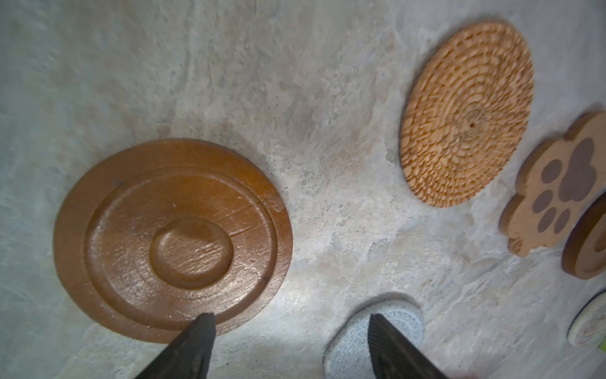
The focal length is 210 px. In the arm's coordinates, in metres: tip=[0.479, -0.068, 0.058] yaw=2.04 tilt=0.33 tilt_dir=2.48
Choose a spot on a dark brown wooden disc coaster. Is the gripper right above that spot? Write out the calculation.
Dark brown wooden disc coaster: pixel (170, 230)
Spot straight below the gripper: (272, 270)
Error right in the picture ≈ -0.051 m
Error up in the picture ≈ 0.030 m
Picture right, in the arm's axes = (cos(yaw), sin(yaw)) = (cos(2.04), sin(2.04)) = (-0.452, 0.892)
Picture up, in the arm's axes = (-sin(yaw), cos(yaw)) = (-0.892, -0.452)
Move = error right × picture right + error up × picture up = -0.051 × (-0.452, 0.892) + 0.030 × (-0.892, -0.452) = (-0.004, -0.059) m
Target = tip + move = (0.479, -0.068) + (-0.004, -0.059) = (0.475, -0.127) m
Distance to move = √((-0.004)² + (-0.059)²) = 0.059 m
Lined up (within 0.02 m)? 0.059 ≥ 0.02, so no
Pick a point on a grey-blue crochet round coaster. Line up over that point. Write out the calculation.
Grey-blue crochet round coaster: pixel (354, 327)
Spot straight below the gripper: (272, 270)
Error right in the picture ≈ 0.067 m
Error up in the picture ≈ -0.069 m
Picture right, in the arm's axes = (cos(yaw), sin(yaw)) = (cos(2.04), sin(2.04)) = (-0.452, 0.892)
Picture up, in the arm's axes = (-sin(yaw), cos(yaw)) = (-0.892, -0.452)
Move = error right × picture right + error up × picture up = 0.067 × (-0.452, 0.892) + (-0.069) × (-0.892, -0.452) = (0.031, 0.091) m
Target = tip + move = (0.479, -0.068) + (0.031, 0.091) = (0.510, 0.023) m
Distance to move = √(0.031² + 0.091²) = 0.096 m
Already lined up (within 0.02 m)? 0.096 ≥ 0.02, so no
